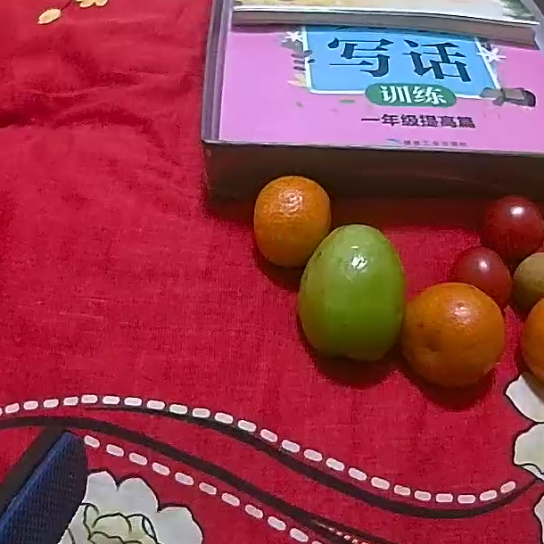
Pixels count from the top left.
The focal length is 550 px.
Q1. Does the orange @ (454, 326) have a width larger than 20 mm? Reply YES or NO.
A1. YES

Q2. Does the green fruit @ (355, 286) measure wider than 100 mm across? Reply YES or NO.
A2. NO

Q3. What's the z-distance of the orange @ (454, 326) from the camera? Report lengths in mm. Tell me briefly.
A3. The camera is separated from the orange @ (454, 326) by 202 mm.

